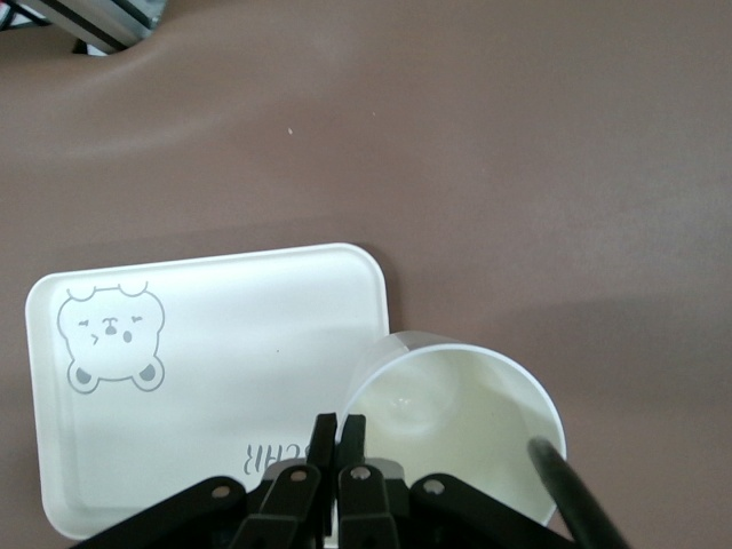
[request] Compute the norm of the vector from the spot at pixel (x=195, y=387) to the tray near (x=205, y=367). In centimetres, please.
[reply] approximately 1.8 cm
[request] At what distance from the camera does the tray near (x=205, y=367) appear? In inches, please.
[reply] approximately 13.7 in
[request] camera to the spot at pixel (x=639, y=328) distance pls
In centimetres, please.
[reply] approximately 29.1 cm
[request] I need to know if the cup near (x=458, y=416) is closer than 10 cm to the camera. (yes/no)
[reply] no
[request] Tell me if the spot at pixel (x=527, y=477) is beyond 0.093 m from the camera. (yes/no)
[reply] yes
